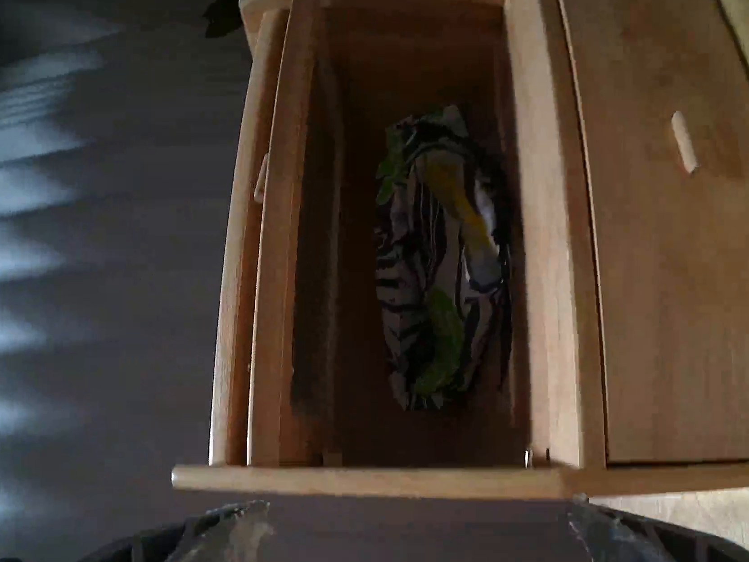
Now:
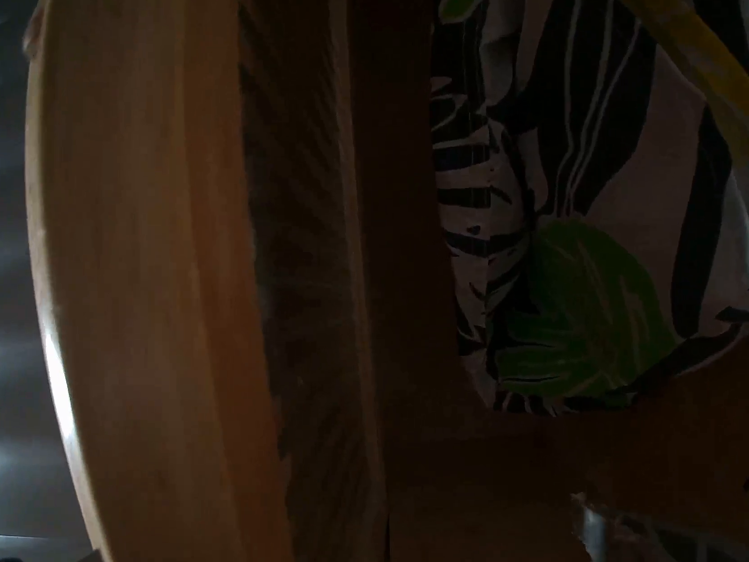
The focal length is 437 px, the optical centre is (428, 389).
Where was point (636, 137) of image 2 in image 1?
[444, 247]
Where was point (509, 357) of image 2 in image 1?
[416, 378]
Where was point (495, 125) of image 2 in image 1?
[398, 247]
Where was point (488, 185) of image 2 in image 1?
[398, 276]
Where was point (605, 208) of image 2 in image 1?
[439, 279]
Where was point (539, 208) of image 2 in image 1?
[423, 290]
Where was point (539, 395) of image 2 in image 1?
[430, 395]
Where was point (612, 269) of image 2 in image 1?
[444, 307]
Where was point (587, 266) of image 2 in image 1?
[439, 311]
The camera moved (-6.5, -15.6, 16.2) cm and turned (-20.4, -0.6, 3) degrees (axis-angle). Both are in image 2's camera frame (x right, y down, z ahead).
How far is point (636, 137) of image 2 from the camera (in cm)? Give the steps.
Match in image 1: (444, 247)
Lens distortion: too large to triangulate
Depth ≈ 14.1 cm
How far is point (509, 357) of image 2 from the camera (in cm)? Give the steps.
Match in image 1: (416, 378)
Lens distortion: small
Without the rotation = (416, 378) rotated by (20.4, 0.6, -3) degrees = (415, 215)
Shift in y = 215 − 357 = -142 px
Pixels from centre = 215 − 389 = -174 px
Depth = (focal length × move down − pixels from centre × move ahead) / shift = (437 × (-15.6) − (-174) × 16.2) / (-142) = (-6817.2 − (-2818.8)) / (-142) = -3998.4 / (-142) = 28.2 cm
